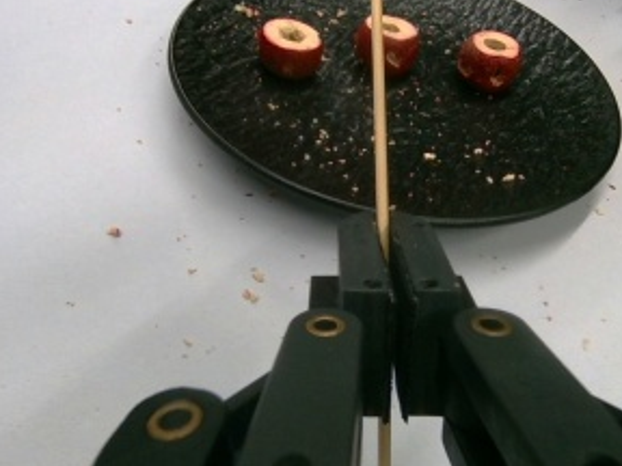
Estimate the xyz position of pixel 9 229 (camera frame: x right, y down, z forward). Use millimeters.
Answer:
(-104, -1, 166)

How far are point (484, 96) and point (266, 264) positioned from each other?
14.3 centimetres

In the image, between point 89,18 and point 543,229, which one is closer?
point 543,229

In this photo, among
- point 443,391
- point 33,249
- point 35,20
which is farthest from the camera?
point 35,20

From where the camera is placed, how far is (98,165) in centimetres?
18.8

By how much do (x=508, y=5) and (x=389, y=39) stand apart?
0.339 feet

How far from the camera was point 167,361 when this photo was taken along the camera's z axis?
14.2 cm

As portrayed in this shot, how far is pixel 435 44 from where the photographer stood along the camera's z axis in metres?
0.253

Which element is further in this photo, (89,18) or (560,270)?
(89,18)

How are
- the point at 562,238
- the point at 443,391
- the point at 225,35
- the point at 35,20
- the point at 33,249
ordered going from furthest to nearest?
the point at 35,20, the point at 225,35, the point at 562,238, the point at 33,249, the point at 443,391

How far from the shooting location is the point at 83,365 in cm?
13.9

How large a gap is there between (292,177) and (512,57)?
0.131m

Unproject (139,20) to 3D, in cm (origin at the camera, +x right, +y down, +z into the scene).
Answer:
(-9.3, -11.5, 25.5)

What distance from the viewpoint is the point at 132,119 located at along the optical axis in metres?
0.206

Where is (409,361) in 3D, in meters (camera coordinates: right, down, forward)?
(0.016, 0.021, 0.078)

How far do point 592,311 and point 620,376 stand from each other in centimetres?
2.4

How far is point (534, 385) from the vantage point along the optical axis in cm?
5.6

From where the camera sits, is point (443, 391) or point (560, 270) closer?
point (443, 391)

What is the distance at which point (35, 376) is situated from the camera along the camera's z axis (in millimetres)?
136

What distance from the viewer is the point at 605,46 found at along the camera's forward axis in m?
0.292

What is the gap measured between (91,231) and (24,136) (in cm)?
6.0

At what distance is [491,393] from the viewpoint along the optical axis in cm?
5.7

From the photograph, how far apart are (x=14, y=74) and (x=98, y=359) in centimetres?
15.2
